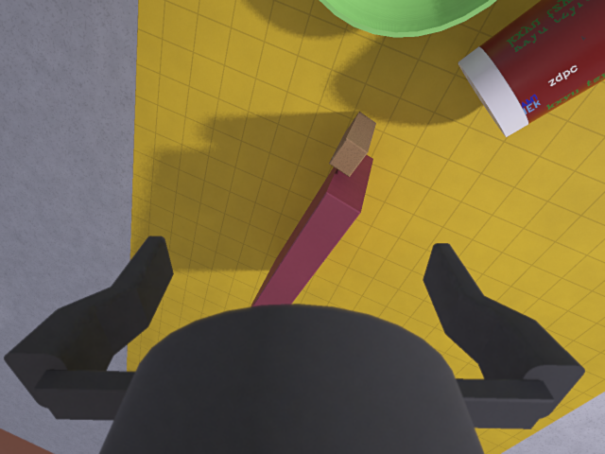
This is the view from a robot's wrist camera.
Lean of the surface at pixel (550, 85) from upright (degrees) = 76
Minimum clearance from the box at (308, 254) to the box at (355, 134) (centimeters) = 0.6
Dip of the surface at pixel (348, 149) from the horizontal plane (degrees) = 0
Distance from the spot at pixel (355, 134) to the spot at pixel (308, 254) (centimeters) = 9.7
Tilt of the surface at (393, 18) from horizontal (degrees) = 50
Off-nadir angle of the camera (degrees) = 35
